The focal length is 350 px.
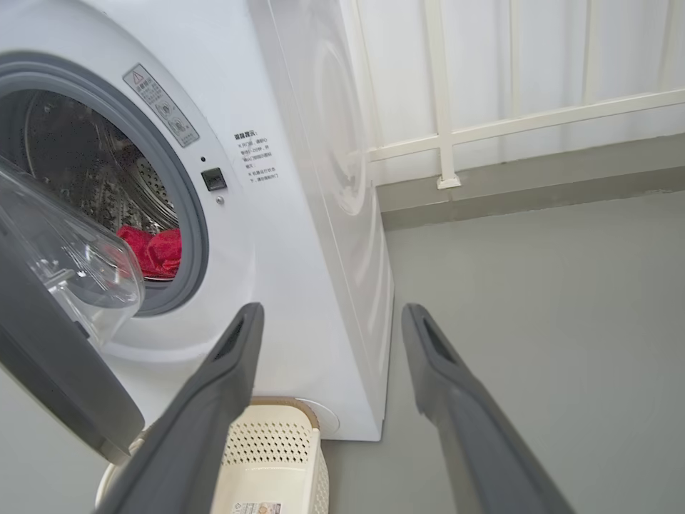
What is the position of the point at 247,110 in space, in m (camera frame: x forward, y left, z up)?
(0.299, 0.083, 0.127)

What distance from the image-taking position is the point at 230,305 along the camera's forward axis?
1.507ft

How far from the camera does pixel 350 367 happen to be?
1.499 feet

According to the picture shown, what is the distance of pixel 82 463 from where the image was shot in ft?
2.19

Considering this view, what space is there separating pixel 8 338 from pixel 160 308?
316 millimetres

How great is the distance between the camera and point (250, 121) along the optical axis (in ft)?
0.99

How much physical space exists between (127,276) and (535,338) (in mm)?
681

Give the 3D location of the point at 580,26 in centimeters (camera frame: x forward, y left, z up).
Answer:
(94.9, -63.6, 61.8)

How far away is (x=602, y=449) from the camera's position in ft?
1.60

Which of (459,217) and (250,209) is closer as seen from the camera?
(250,209)

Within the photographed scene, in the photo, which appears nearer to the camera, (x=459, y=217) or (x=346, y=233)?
(x=346, y=233)

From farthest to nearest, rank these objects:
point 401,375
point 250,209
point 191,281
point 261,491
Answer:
point 401,375, point 261,491, point 191,281, point 250,209

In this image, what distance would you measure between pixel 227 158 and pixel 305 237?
10.7 cm

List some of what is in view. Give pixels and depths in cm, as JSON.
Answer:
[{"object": "white railing", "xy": [546, 118], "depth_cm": 103.4}, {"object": "basket", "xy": [275, 457], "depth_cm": 55.3}, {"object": "machine", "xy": [308, 249], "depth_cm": 36.8}, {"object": "clothes", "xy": [153, 251], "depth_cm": 52.0}]

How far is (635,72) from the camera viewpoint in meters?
0.99

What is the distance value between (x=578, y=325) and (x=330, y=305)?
532 millimetres

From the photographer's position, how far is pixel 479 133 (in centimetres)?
107.5

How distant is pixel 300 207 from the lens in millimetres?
342
